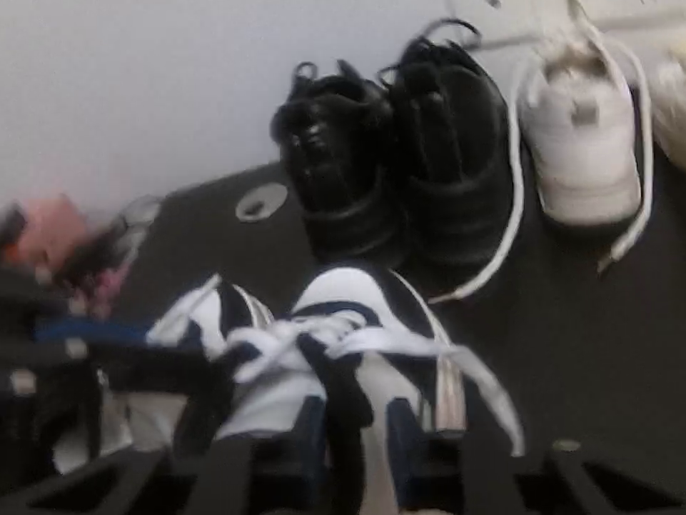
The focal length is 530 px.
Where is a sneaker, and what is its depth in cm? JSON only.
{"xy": [330, 128], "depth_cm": 34.4}
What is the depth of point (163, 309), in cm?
46.2
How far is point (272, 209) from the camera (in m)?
0.518
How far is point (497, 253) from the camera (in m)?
0.366
